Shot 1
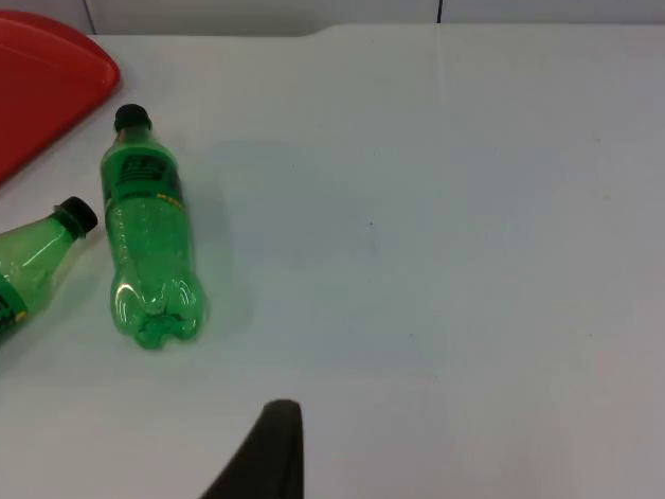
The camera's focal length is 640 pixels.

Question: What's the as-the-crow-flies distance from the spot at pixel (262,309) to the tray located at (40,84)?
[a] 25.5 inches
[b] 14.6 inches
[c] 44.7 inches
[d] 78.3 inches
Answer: b

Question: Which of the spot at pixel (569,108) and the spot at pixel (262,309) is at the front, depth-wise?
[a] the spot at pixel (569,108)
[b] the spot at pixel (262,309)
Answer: b

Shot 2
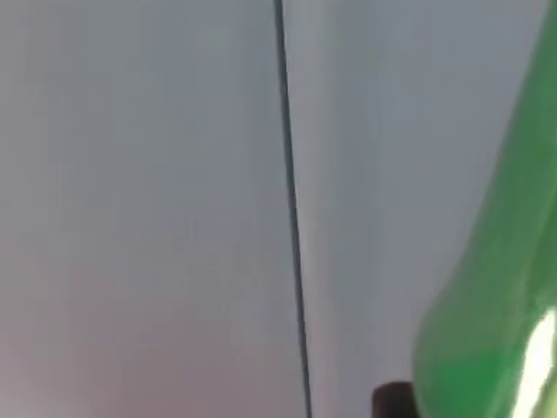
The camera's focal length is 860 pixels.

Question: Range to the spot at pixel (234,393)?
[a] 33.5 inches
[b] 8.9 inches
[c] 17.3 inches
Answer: c

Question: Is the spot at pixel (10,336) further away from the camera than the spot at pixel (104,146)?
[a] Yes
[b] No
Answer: a

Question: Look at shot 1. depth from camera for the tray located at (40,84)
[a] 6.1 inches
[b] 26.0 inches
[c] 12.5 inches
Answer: b

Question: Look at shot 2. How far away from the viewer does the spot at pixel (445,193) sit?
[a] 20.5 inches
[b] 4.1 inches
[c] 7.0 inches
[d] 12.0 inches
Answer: d

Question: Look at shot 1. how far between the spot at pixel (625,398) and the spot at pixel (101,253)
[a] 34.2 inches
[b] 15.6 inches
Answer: b

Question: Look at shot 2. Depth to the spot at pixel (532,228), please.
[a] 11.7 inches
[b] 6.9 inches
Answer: a

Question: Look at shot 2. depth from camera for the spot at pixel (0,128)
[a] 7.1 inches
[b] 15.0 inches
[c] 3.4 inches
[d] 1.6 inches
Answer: b

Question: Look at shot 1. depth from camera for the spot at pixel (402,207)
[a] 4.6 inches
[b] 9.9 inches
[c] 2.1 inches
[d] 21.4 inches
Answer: d

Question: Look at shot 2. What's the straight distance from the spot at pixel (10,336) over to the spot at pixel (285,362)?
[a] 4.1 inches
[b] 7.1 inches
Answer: b

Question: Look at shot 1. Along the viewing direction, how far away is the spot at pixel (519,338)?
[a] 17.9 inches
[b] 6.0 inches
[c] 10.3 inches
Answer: a

